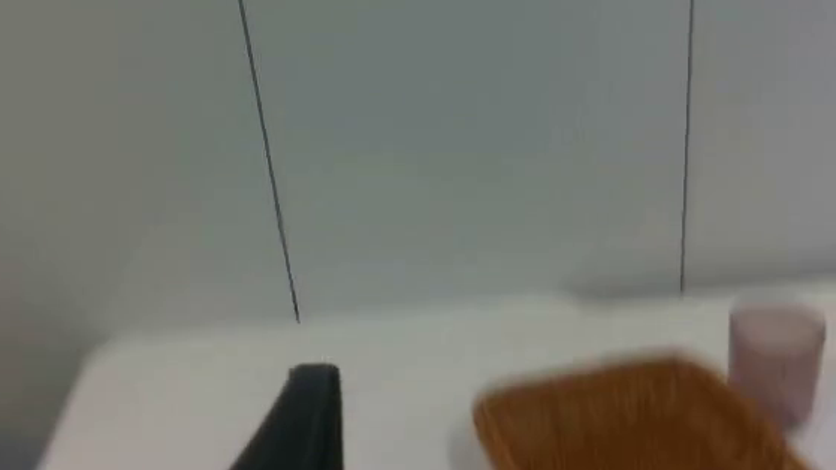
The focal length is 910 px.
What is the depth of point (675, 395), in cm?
75.8
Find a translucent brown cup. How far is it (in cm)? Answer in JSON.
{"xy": [778, 340], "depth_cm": 74.4}
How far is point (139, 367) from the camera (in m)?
0.92
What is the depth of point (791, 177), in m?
0.91
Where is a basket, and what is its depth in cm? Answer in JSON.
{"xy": [612, 437], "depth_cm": 74.7}
